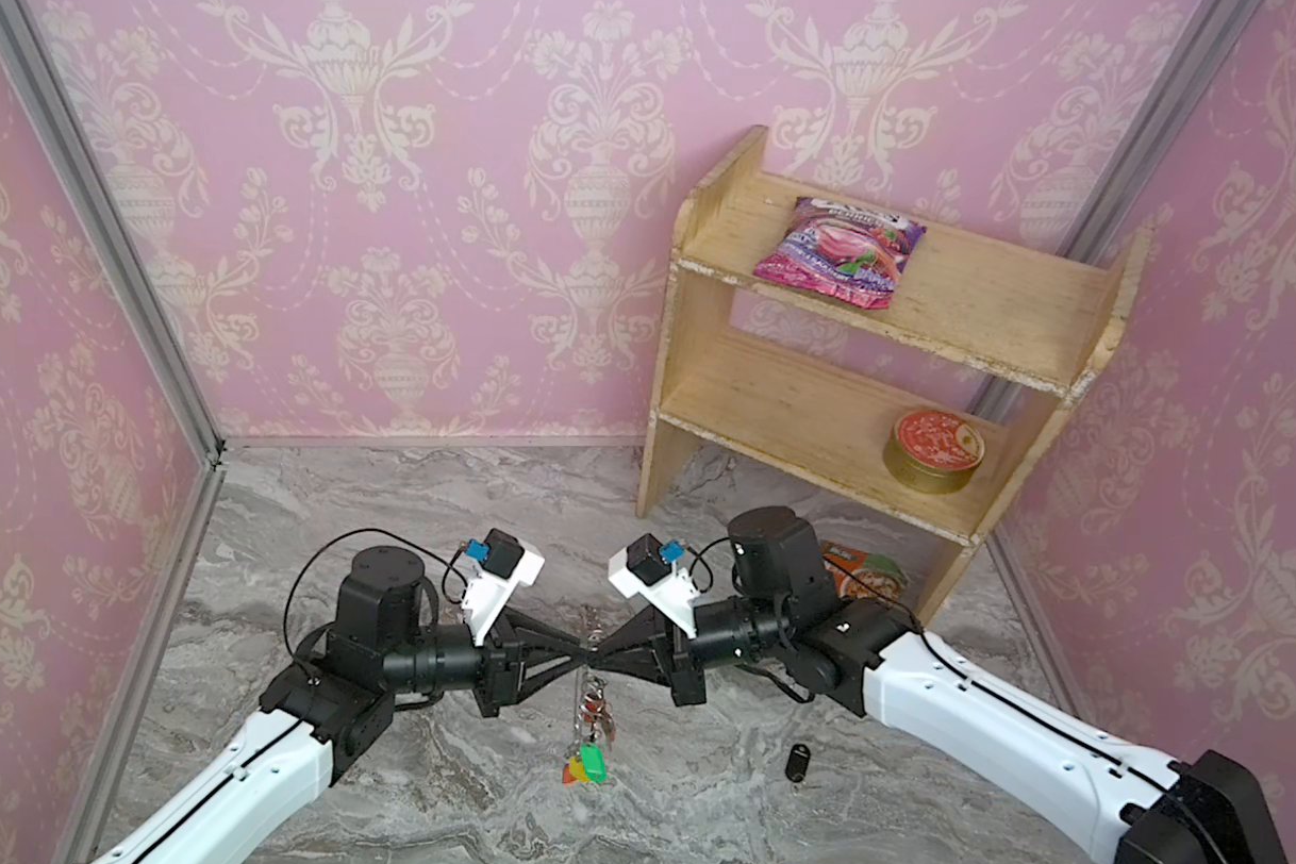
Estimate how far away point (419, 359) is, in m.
1.151
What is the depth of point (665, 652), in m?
0.691
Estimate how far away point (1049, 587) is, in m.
1.077
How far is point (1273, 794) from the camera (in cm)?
74.7
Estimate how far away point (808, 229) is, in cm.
77.7
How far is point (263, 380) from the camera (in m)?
1.193
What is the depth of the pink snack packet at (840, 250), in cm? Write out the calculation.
Real size ≈ 12.4 cm
Endpoints: (778, 233), (902, 267)
Apparent size = √((902 − 778)² + (267 − 233)²) = 129 px
Focal length ≈ 790 px
Distance from the camera = focal length × real size / apparent size = 790 × 12.4 / 129 = 75.9 cm
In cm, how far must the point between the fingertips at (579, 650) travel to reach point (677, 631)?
9.9
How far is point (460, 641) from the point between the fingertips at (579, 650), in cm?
12.0
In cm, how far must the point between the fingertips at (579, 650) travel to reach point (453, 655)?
12.6
